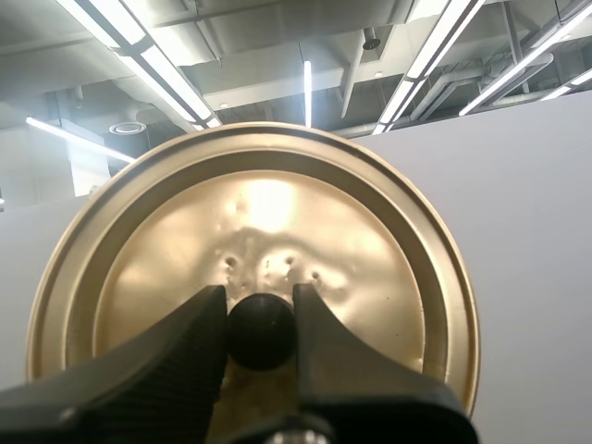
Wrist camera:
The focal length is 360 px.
I want to know how far the point at <337, 29> is from the camera. Report lengths in centimeters. -> I'd say 233 cm.
Camera distance of the point at <513, 147> (centimeters)? -> Maybe 45 cm.
Which one is closer to the lens, the point at <469, 41> or the point at <487, 64>, in this image? -> The point at <469, 41> is closer.
depth of the point at <202, 90> relative to the point at <532, 129>, how much more
Report lengths in centimeters. -> Around 286 cm, I think.
From this vantage point, how far off is the point at <63, 169> (centimeters)? -> I'd estimate 335 cm.
how far is the point at <63, 169> from the point at <337, 29> in real life
Report lengths in centimeters. -> roughly 279 cm
Distance between the point at <202, 90> and the point at <487, 64> please
Report lengths in centimeters. -> approx 303 cm
